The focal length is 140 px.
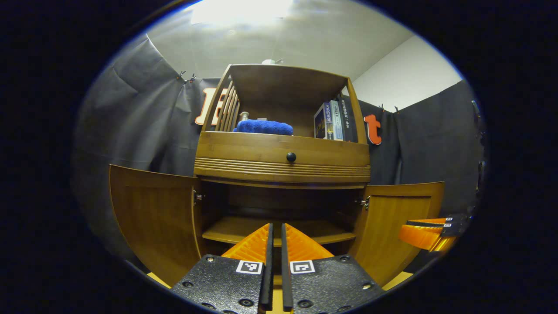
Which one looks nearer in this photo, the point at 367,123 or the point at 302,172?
the point at 302,172

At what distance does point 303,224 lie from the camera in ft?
1.748

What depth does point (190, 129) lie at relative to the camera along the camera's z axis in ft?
2.264

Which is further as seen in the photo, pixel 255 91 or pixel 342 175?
pixel 255 91

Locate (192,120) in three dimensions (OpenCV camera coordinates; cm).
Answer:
(-52.7, -27.1, 70.6)

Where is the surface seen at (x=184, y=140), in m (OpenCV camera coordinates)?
(-0.537, -0.120, 0.656)

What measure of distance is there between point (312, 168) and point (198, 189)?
33.8 centimetres

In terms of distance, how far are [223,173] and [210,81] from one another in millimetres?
878

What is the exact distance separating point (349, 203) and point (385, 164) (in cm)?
70.3

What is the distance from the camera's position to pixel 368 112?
91.1 cm

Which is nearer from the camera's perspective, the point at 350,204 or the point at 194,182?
the point at 194,182

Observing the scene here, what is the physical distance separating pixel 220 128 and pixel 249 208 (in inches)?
17.57

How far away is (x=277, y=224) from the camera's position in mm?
537

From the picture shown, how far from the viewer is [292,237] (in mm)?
111

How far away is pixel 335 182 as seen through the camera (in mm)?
369

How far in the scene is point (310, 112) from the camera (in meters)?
0.765

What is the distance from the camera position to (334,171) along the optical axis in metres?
0.373

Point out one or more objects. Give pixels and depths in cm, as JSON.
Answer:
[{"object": "shoe cabinet", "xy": [284, 175], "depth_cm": 36.0}, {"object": "dark round knob", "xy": [291, 157], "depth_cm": 36.2}, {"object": "blue cloth", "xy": [263, 127], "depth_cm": 41.7}, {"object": "inner shelf", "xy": [244, 229], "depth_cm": 45.0}]
